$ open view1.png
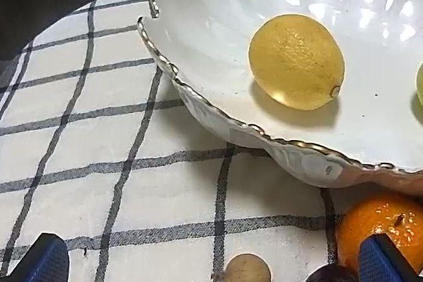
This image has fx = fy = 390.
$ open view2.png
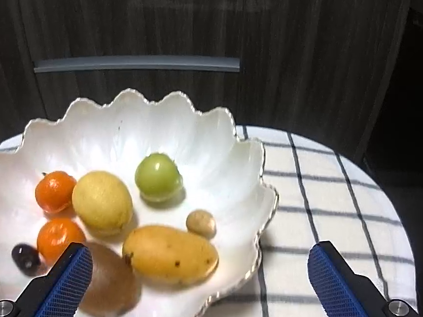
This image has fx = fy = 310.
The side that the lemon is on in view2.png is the left.
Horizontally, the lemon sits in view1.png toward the right.
